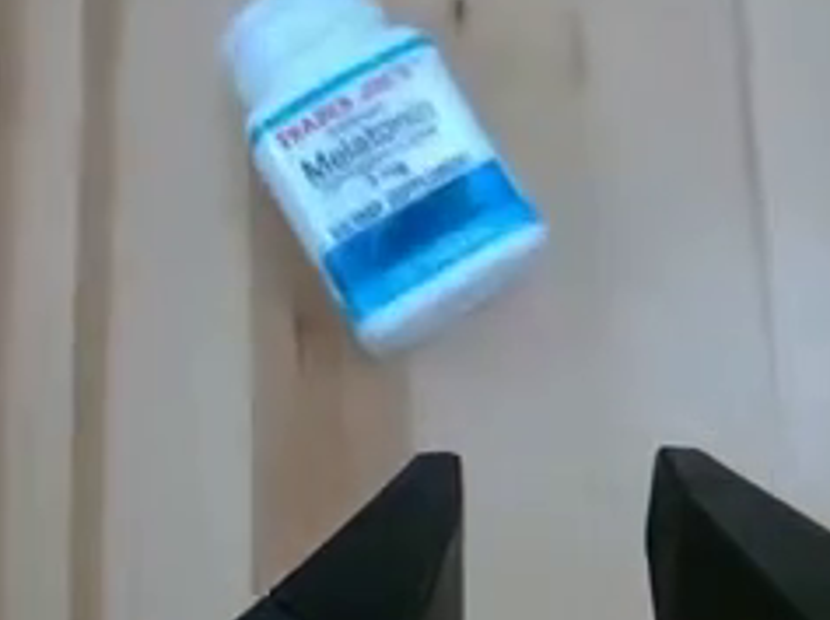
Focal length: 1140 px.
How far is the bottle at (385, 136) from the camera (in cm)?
26.2
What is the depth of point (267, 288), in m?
0.29
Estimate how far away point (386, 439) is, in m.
0.28
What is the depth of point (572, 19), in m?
0.30
